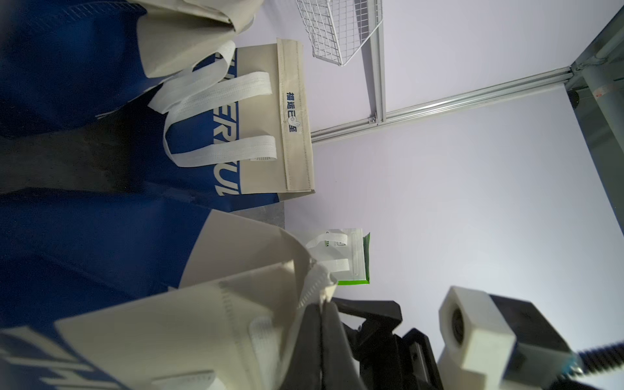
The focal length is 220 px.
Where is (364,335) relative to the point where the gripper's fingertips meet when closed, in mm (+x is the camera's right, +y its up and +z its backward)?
(40, -57, -80)

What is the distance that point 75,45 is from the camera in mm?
156

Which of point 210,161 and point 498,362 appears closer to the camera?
point 498,362

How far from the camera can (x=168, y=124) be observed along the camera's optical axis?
0.851ft

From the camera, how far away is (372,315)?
166 millimetres

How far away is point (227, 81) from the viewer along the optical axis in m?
0.262

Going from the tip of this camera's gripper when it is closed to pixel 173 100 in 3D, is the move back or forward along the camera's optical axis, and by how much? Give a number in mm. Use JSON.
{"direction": "forward", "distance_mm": 111}

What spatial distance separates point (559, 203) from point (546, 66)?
1.241 ft

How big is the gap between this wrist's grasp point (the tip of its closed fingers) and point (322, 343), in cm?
2.2

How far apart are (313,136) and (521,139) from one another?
0.677 metres

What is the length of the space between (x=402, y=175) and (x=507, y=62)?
0.404 meters

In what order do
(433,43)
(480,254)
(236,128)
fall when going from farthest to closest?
(480,254)
(433,43)
(236,128)

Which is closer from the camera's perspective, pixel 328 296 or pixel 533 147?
pixel 328 296

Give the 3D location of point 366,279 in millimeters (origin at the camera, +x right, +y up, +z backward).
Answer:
(121, -193, -516)

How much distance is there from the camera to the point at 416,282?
681mm

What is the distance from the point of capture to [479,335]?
99mm

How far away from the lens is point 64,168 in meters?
0.243

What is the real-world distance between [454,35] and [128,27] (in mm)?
658

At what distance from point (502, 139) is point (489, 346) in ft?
2.694

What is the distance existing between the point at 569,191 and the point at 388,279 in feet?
1.828

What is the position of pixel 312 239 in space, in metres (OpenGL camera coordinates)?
(-0.005, -0.109, -0.544)

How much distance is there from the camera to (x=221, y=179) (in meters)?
0.257

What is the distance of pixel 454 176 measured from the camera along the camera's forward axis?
712mm

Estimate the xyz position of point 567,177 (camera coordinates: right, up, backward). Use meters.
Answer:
(0.724, 0.039, -0.624)

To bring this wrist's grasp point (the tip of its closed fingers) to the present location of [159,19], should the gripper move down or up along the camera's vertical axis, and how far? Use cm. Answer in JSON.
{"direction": "up", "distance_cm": 15.8}

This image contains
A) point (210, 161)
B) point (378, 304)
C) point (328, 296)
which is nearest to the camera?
point (328, 296)

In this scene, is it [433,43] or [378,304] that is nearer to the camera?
[378,304]
